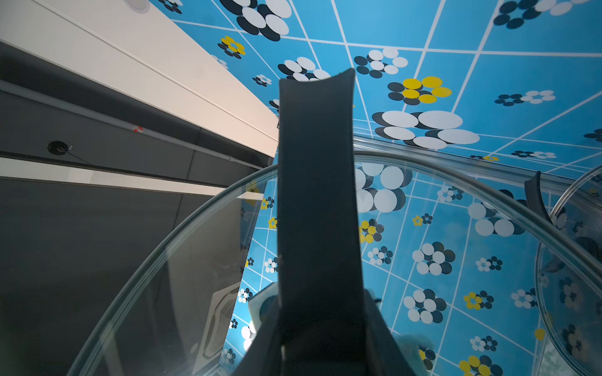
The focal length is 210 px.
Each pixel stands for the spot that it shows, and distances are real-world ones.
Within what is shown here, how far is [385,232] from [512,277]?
1.112 ft

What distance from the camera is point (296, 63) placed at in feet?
1.524

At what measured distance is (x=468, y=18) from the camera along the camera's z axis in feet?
0.799

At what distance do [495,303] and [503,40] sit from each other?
66.0cm

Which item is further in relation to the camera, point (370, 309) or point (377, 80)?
point (377, 80)

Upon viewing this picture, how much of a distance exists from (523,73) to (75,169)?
1.743m

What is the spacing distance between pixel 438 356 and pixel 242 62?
94.7cm

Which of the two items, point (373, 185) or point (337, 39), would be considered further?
point (373, 185)

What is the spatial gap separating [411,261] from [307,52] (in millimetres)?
596

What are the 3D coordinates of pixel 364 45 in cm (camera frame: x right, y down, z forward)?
(8.4, -21.1, 34.4)

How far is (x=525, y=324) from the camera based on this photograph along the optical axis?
0.606 meters

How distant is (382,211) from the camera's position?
66.6cm

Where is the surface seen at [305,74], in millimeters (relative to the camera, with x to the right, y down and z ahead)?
(-17, -240, 491)

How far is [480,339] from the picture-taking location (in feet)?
2.027

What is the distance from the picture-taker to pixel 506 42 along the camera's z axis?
257 millimetres

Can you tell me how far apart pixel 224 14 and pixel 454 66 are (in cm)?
40.4

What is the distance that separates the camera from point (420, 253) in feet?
2.017

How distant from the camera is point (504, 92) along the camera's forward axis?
33.7 cm

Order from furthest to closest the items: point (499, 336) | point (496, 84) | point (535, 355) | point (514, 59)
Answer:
1. point (499, 336)
2. point (535, 355)
3. point (496, 84)
4. point (514, 59)

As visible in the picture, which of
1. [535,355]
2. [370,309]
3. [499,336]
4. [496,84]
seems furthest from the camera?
[499,336]

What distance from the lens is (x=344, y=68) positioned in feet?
1.371

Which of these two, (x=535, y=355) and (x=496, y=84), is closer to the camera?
(x=496, y=84)

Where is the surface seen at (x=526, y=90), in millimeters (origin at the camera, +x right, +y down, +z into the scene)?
(323, -132, 317)
